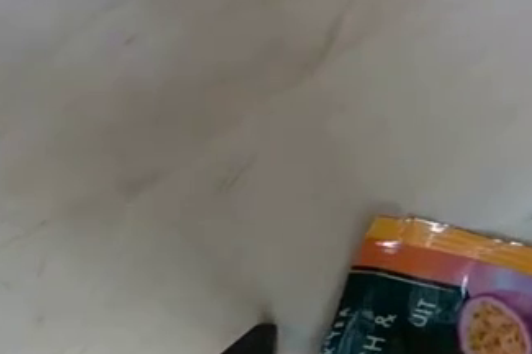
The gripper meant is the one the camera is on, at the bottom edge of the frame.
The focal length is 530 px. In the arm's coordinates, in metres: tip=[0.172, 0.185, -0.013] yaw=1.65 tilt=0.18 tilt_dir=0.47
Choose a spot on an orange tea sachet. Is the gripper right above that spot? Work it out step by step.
Orange tea sachet: pixel (529, 326)
Spot straight below the gripper: (335, 348)
Offset right in the picture ≈ 0.040 m
Offset up in the picture ≈ 0.004 m
Picture right, in the arm's axes = (cos(yaw), sin(yaw)) = (cos(1.65), sin(1.65)) = (-0.079, 0.997)
Picture up, in the arm's axes = (-sin(yaw), cos(yaw)) = (-0.997, -0.079)
Move = offset right × picture right + offset up × picture up = 0.040 × (-0.079, 0.997) + 0.004 × (-0.997, -0.079) = (-0.007, 0.040) m
Target = tip + move = (0.172, 0.185) + (-0.007, 0.040) = (0.165, 0.225) m
Distance to move = √((-0.007)² + 0.040²) = 0.041 m
Lined up (within 0.02 m)? 0.041 ≥ 0.02, so no
